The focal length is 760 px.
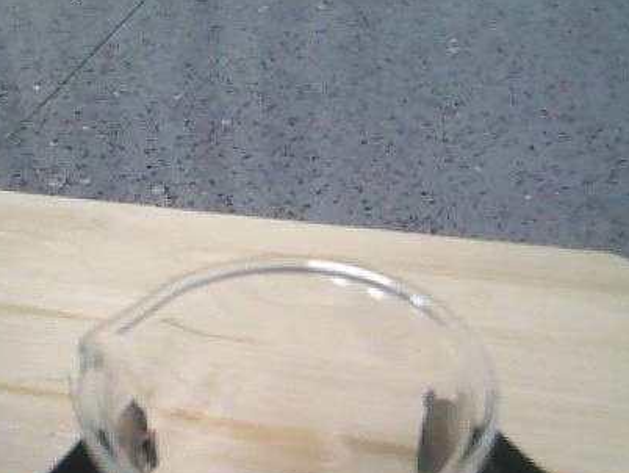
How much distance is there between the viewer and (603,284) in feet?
0.631

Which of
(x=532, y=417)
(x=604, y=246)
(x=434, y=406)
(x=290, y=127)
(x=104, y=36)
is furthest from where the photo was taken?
(x=104, y=36)

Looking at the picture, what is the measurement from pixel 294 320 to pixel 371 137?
0.574 ft

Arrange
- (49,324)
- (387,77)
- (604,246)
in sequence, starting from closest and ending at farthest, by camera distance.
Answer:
(49,324), (604,246), (387,77)

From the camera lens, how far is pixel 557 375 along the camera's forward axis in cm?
17.0

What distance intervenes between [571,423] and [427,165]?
0.128m

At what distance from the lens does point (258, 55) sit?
341mm

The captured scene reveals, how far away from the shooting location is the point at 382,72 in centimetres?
32.6

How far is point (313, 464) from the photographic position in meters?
0.132

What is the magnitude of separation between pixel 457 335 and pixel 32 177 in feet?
0.565

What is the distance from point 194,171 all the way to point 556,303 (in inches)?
5.36

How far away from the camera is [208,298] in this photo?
0.117 m

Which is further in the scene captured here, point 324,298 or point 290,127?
point 290,127

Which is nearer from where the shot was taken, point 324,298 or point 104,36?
point 324,298

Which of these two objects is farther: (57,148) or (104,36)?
(104,36)

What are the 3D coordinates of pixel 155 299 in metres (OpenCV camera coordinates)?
(-0.024, 0.010, 0.114)

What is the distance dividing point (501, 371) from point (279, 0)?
0.894 feet

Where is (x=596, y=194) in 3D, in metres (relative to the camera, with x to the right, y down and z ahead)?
(0.092, -0.013, 0.254)

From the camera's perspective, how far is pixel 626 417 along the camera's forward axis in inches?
6.31

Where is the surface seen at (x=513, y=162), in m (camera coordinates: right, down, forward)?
(0.069, -0.026, 0.271)

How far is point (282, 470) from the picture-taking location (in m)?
0.131

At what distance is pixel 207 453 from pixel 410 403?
0.113 ft

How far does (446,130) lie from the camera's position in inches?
11.33
